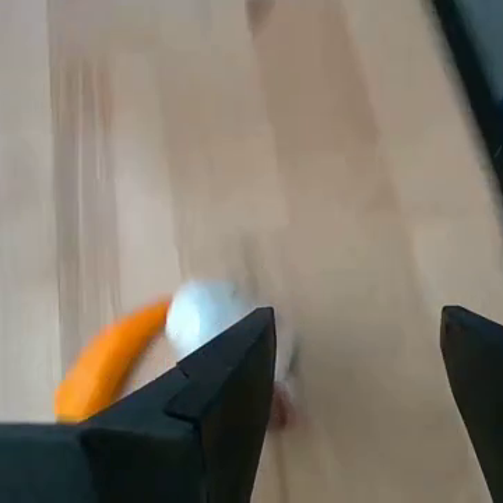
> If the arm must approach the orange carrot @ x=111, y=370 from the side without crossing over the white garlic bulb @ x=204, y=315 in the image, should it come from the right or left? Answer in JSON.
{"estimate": "left"}
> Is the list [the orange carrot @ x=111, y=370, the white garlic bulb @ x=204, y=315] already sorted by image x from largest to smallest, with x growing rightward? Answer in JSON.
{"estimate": "no"}
